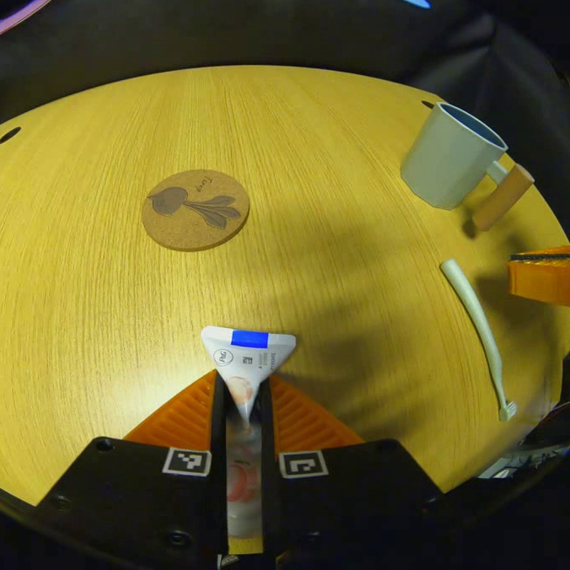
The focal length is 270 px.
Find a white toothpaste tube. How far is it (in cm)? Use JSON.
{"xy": [249, 353], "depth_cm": 12.6}
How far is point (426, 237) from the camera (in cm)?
19.2
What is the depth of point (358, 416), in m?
0.131
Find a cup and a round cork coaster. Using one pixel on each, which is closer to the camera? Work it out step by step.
Cup: at (459, 147), depth ≈ 14.6 cm
Round cork coaster: at (196, 206), depth ≈ 19.2 cm
Depths: 14.6 < 19.2
Closer: cup
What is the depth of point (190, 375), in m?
0.141
